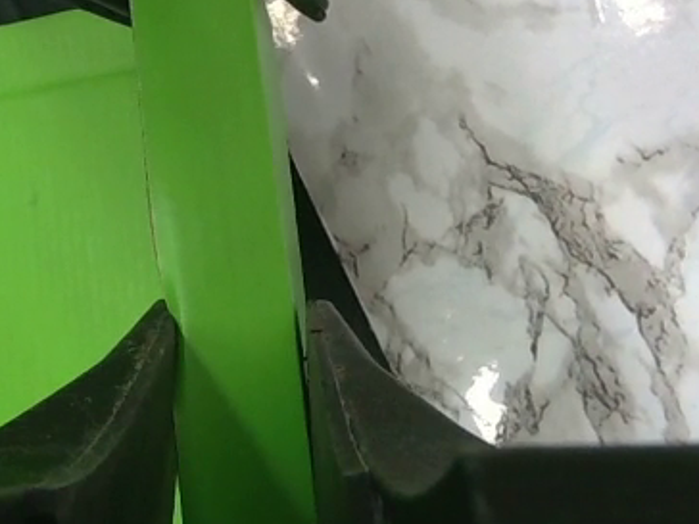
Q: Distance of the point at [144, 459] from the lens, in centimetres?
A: 9cm
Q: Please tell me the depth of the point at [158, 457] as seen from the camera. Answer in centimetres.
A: 10cm
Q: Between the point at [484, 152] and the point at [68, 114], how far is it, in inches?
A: 5in
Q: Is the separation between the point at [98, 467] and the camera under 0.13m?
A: yes
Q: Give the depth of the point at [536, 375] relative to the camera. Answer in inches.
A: 10in
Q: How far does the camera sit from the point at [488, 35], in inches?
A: 10in
